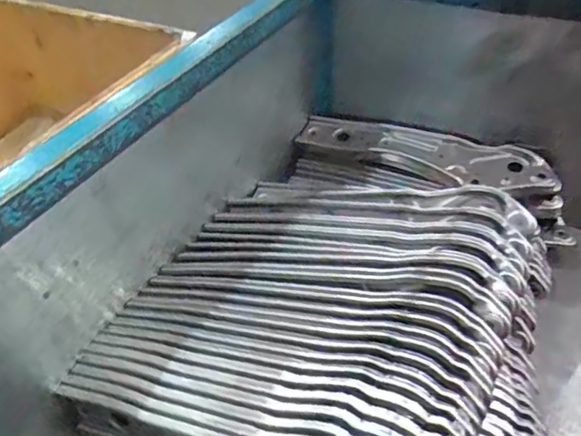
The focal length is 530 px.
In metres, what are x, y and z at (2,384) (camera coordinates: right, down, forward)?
(-0.320, 0.185, 0.587)

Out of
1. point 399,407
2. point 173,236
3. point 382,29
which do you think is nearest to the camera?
point 399,407

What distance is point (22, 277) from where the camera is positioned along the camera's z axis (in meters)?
0.534

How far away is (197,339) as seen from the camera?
0.606m

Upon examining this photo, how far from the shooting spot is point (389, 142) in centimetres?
97.1

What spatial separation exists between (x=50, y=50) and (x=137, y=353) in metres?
1.994

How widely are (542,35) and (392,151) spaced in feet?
0.968

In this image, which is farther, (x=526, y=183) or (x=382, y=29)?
(x=382, y=29)

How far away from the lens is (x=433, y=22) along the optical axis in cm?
88.6

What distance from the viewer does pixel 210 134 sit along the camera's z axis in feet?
3.513

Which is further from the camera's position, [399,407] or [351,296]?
[351,296]

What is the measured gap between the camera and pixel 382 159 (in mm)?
953

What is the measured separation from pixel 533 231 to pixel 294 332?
395mm

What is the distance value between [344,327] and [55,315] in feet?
1.045

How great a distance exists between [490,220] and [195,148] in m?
0.594

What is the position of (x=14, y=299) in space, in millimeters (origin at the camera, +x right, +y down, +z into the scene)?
(-285, 85, 544)

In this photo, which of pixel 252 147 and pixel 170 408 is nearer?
pixel 170 408

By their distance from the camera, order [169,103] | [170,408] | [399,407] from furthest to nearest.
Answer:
[169,103] → [170,408] → [399,407]

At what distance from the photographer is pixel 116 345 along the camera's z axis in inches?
25.38

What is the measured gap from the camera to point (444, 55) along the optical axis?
94.8 centimetres

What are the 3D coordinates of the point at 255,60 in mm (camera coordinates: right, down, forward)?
(-70, -312, 1043)

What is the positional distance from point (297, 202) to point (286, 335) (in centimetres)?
30.9

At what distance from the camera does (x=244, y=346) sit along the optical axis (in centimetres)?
57.8
